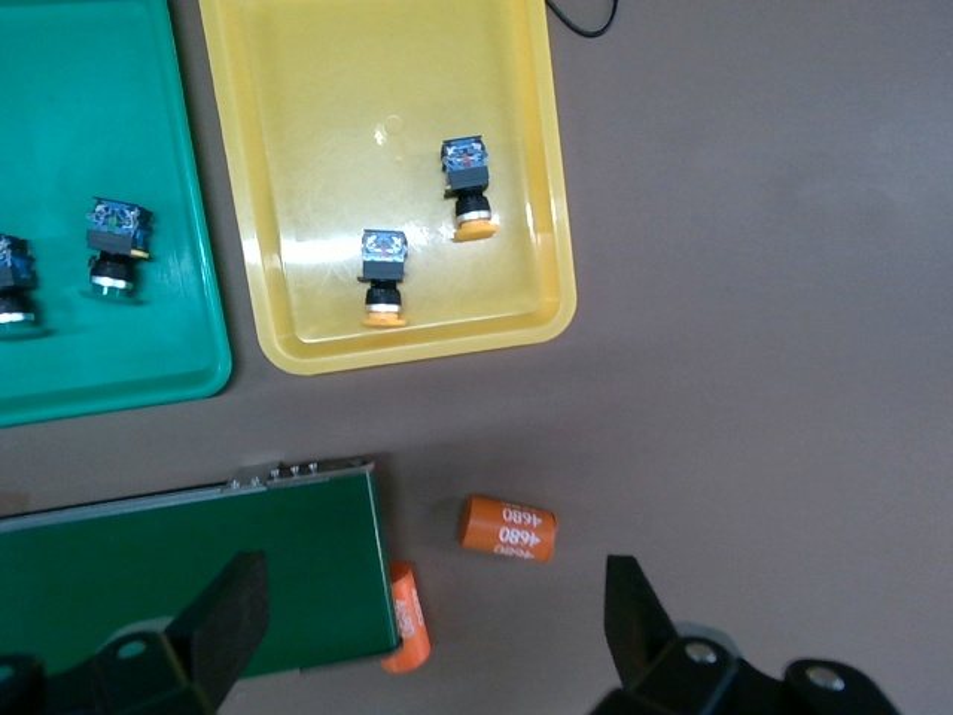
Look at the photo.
Tell me how long the orange cylinder at (498, 528) is, end to end.
=> 3.2 inches.
how wide would u say the orange cylinder at (498, 528) is
=> 1.7 inches.
